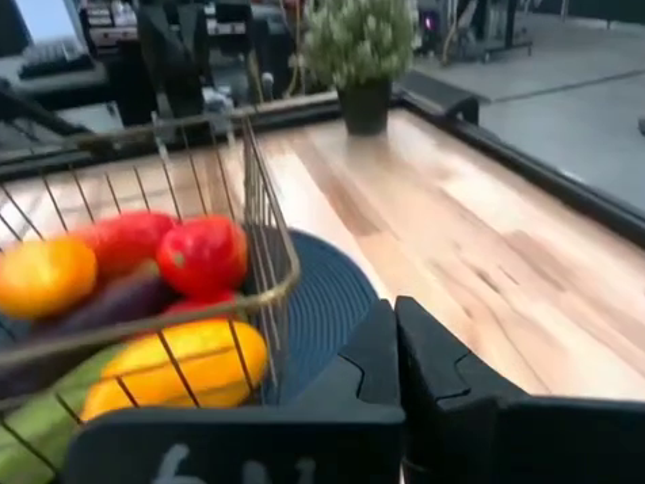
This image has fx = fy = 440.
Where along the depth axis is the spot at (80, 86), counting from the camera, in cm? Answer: 104.1 centimeters
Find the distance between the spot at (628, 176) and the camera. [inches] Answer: 84.7 inches
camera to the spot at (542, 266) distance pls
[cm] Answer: 36.7 centimeters
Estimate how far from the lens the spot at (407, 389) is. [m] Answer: 0.079 meters
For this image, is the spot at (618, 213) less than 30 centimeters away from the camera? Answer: nope
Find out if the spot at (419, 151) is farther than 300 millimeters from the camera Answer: yep
